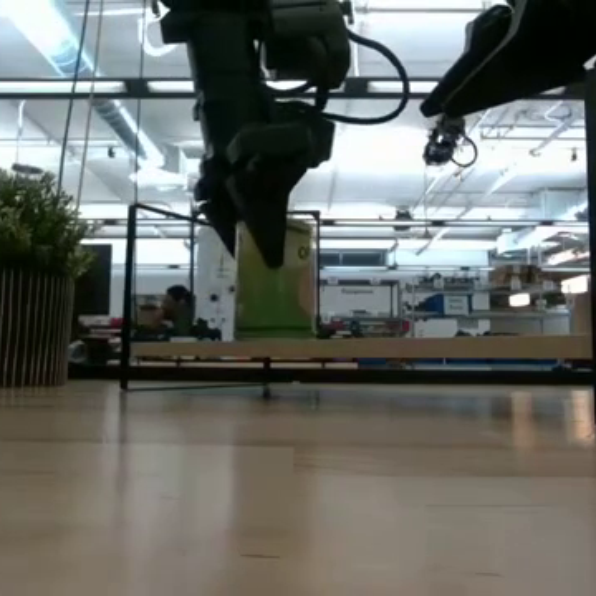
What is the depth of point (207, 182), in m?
0.500
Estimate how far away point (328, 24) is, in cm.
44.1
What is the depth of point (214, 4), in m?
0.450
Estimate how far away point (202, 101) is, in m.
0.431
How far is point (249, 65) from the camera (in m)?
0.435
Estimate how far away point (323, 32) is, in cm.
44.0
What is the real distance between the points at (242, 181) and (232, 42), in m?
0.124
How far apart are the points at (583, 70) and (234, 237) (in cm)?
30.0
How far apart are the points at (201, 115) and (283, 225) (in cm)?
12.1
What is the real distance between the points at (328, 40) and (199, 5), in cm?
11.3
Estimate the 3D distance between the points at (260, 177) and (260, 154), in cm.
3.1
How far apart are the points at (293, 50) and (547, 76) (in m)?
0.205
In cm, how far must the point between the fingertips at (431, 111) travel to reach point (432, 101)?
3.9
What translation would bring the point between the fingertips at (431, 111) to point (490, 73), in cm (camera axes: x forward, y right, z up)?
-5.6, 2.2, 0.4
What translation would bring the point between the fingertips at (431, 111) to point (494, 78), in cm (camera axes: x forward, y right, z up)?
-5.6, 2.4, 0.1
